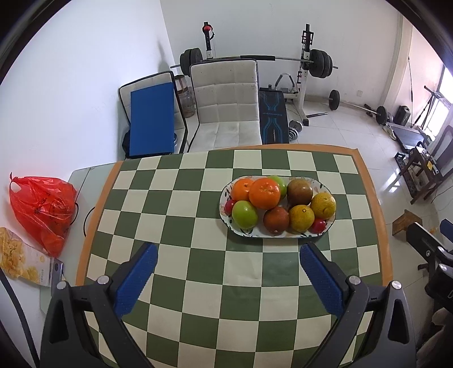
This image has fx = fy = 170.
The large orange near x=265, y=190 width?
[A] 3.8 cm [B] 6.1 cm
[B]
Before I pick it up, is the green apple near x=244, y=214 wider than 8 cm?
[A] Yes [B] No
[B]
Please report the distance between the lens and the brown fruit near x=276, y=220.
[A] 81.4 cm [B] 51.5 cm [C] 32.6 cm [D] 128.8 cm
[C]
